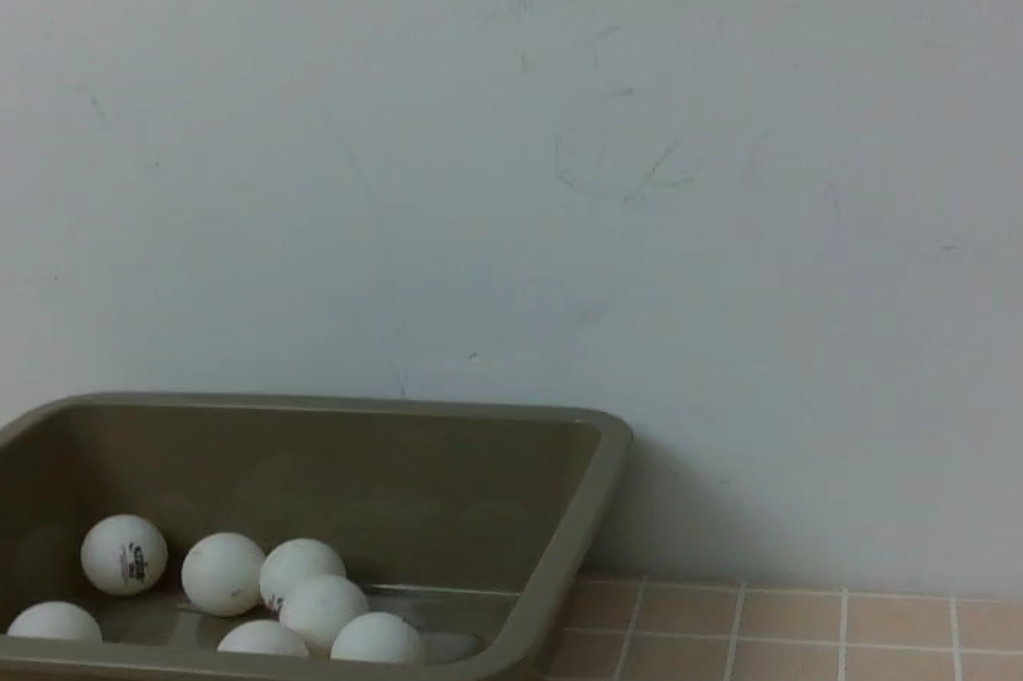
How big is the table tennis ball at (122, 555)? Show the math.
Actual size ≈ 3.9 cm
Endpoints: (81, 555), (165, 555)
Size in the image = 165 - 81 = 84 px
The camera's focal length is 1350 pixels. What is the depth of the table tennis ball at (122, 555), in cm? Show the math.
Distance from the camera = focal length × actual size / size in the image = 1350 × 3.9 / 84 = 62.7 cm
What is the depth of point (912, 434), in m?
0.597
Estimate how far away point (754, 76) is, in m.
0.543
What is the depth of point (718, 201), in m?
0.571
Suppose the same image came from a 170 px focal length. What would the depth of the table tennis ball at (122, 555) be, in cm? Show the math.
Distance from the camera = focal length × actual size / size in the image = 170 × 3.9 / 84 = 7.9 cm
